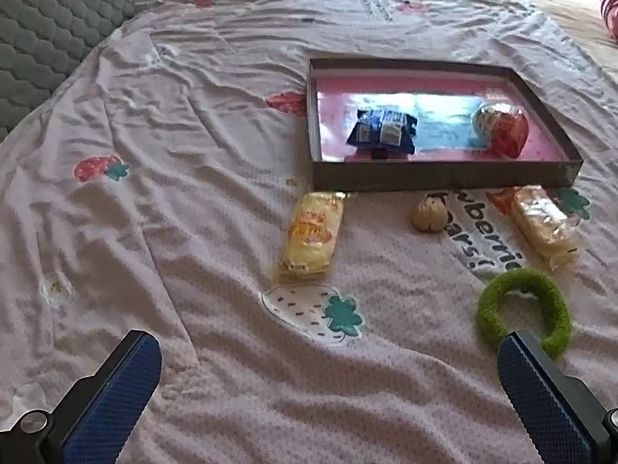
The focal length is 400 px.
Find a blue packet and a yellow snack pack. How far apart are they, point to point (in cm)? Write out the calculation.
Blue packet: at (382, 131), depth ≈ 41.2 cm
Yellow snack pack: at (311, 234), depth ≈ 31.5 cm
Difference in the image plane ≈ 12.3 cm
Depth difference = 41.2 - 31.5 = 9.7 cm
Total distance = sqrt(difference in the image plane^2 + depth difference^2) = sqrt(12.3^2 + 9.7^2) = 15.7 cm
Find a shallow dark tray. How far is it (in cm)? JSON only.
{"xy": [444, 183], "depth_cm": 39.6}
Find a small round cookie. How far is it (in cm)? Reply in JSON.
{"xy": [431, 212], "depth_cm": 35.3}
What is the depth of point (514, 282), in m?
0.29
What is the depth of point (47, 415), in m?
0.06
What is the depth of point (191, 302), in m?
0.29
